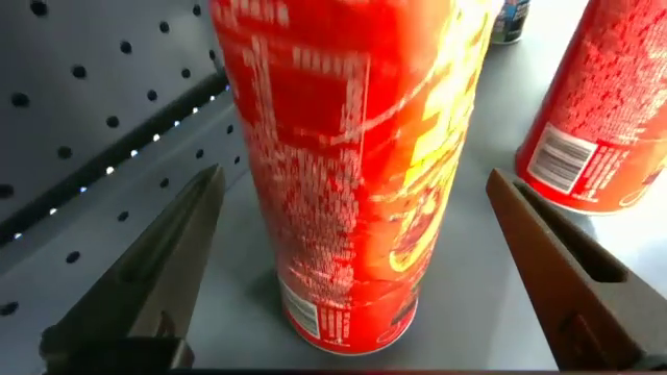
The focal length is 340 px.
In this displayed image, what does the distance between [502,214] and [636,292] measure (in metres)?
0.04

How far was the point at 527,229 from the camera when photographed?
0.323 feet

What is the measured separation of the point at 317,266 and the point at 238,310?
0.295 feet

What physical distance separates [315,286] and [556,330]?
0.07 meters

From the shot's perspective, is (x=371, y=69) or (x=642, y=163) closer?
(x=371, y=69)

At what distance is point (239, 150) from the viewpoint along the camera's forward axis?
0.22 m

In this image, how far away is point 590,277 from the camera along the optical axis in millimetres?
77

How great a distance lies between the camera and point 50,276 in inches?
5.92

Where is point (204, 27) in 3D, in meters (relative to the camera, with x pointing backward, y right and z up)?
(-0.183, -0.070, 0.089)

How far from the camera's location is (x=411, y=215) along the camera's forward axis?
0.09 metres

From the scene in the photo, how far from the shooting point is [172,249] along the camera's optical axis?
84 millimetres

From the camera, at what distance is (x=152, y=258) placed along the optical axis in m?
0.08

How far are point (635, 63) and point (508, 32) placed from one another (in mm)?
242

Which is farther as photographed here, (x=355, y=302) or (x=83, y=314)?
(x=355, y=302)

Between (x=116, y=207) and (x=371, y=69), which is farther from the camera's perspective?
(x=116, y=207)

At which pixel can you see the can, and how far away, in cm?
(354,156), 7.6 cm

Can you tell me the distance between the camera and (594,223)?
0.699ft

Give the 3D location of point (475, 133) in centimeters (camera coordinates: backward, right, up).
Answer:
(-28.3, 11.8, 4.8)
